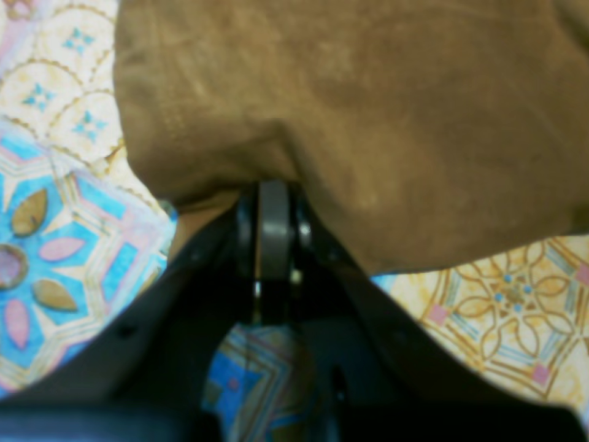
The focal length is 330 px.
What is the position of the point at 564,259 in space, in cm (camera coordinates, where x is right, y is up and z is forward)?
(11.1, -1.6, 14.4)

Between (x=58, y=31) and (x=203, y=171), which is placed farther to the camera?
(x=58, y=31)

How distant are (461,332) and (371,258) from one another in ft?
0.16

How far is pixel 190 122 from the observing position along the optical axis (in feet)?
0.34

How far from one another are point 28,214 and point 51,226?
10 mm

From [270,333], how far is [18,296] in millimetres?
97

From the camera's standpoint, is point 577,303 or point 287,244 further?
point 577,303

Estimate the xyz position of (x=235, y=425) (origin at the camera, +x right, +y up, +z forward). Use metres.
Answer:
(-0.022, -0.076, 0.122)

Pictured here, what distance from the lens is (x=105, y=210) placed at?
0.415 feet

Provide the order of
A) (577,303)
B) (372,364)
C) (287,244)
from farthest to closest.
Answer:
(577,303), (287,244), (372,364)

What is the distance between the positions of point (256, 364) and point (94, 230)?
3.21 inches

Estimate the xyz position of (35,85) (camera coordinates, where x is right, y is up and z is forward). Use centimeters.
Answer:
(-10.7, 5.6, 13.0)

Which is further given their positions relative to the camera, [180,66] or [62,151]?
[62,151]

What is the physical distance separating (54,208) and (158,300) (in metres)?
0.09

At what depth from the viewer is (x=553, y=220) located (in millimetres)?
142

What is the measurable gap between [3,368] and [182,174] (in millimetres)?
100

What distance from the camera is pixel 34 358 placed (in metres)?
0.12

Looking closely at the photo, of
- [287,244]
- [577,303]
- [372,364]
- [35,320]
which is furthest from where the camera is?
[577,303]

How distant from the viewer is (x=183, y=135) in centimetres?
10.4

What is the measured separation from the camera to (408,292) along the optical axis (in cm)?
13.1

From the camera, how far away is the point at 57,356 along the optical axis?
0.387 feet

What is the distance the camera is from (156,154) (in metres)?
0.10

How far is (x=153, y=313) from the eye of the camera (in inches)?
2.54
